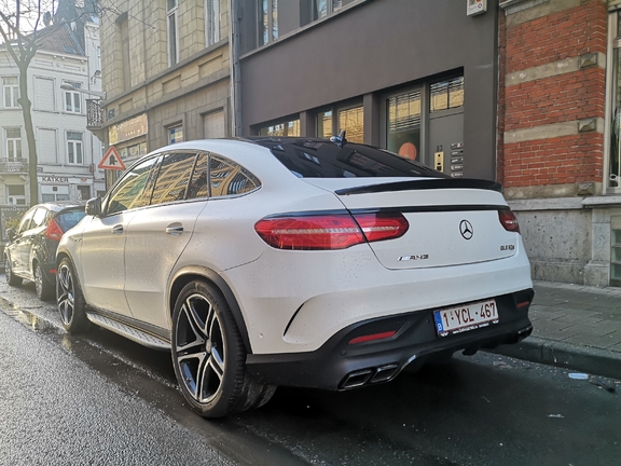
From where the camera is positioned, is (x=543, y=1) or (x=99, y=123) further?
(x=99, y=123)

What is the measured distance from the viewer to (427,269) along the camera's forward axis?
8.64 ft

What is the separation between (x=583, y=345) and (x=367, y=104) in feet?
21.2

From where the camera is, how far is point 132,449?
2.65 m

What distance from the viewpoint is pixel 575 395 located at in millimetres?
3326

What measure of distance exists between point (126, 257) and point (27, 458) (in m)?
1.67

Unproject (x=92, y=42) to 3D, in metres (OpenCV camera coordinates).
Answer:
(-17.50, -15.25, 39.56)

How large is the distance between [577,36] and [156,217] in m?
5.74

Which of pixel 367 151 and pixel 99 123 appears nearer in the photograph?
pixel 367 151

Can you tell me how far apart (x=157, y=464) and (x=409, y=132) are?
24.5 feet

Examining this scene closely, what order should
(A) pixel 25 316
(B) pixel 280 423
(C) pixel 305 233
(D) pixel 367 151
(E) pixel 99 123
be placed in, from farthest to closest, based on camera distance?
1. (E) pixel 99 123
2. (A) pixel 25 316
3. (D) pixel 367 151
4. (B) pixel 280 423
5. (C) pixel 305 233

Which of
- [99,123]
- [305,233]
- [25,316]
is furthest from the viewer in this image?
[99,123]

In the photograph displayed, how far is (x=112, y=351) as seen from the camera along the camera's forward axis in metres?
4.54

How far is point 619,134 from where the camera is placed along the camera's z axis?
641 cm

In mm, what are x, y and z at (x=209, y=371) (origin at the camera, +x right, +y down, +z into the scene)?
(-618, 849, 3043)

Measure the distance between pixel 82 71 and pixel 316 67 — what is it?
35.6 metres

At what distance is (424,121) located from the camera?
8.52 m

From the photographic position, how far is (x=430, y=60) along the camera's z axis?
8.10 m

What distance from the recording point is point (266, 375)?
8.69ft

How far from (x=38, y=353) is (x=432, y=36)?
7.08 metres

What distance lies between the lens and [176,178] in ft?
12.1

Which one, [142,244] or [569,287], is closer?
[142,244]

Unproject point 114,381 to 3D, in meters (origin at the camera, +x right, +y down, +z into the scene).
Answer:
(-1.48, 1.12, 3.73)
